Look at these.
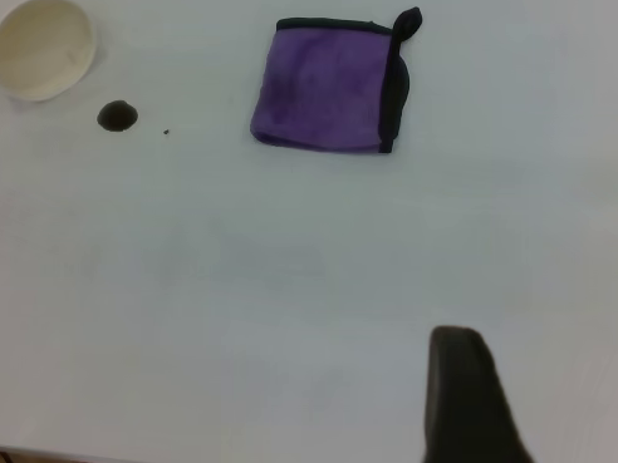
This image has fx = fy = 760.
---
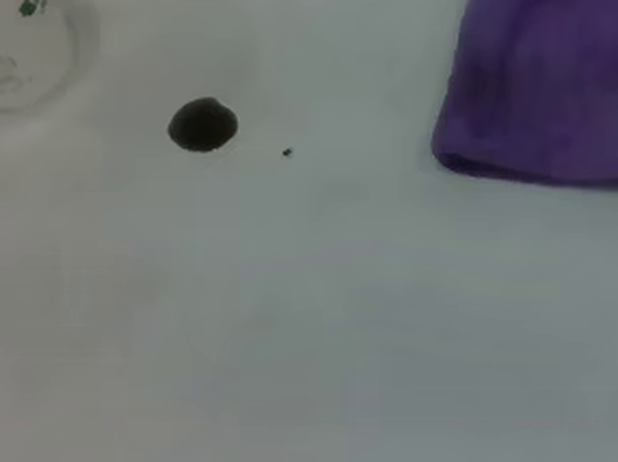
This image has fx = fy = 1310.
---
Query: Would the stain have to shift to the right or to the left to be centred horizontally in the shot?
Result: Right.
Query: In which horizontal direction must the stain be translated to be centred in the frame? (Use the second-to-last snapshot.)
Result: Right.
